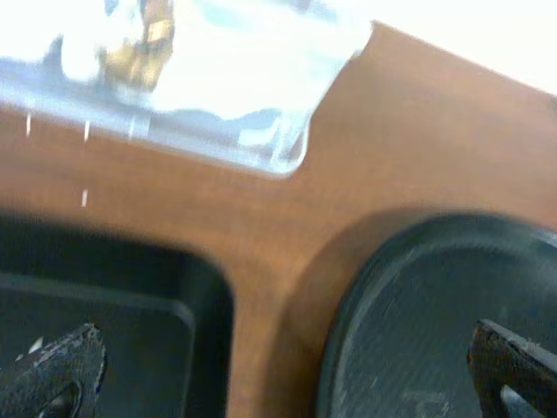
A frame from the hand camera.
Prompt: please estimate depth for pixel (267, 278)
[A] 217 mm [B] 1630 mm [C] 425 mm [D] 832 mm
Response: A

Prompt: Tell me how far it is between pixel (232, 109) and pixel (21, 305).
[A] 160 mm [B] 334 mm [C] 700 mm
Response: A

Prompt: Looking at this photo, what's the depth of pixel (429, 345)?
[A] 996 mm [B] 222 mm [C] 2111 mm [D] 470 mm
Response: B

Prompt: Work out how far pixel (21, 305) is from the camera's viewpoint.
[A] 165 mm [B] 234 mm
Response: A

Prompt: Between pixel (324, 74) and pixel (232, 109), which is at greater depth?
[A] pixel (232, 109) [B] pixel (324, 74)
Response: A

Prompt: Distance between pixel (324, 74) and pixel (286, 231) please
[A] 97 mm [B] 209 mm [C] 45 mm
Response: A

Prompt: Pixel (286, 231) is how far from the camera?
[A] 529 mm [B] 1158 mm [C] 242 mm
Response: C

